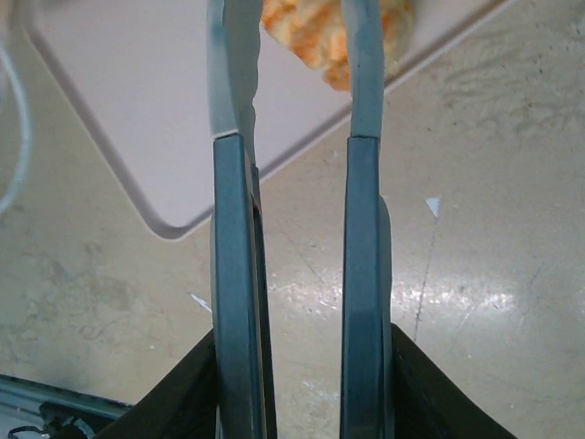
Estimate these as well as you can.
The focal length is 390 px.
How far is the spot at <445, 354> from where the picture was taken, in cm?
28.9 cm

Which is more close to camera, the spot at <535, 57> or the spot at <14, 314>?
the spot at <535, 57>

Is the spot at <316, 165> nearer than 20 cm to the camera or not?
no

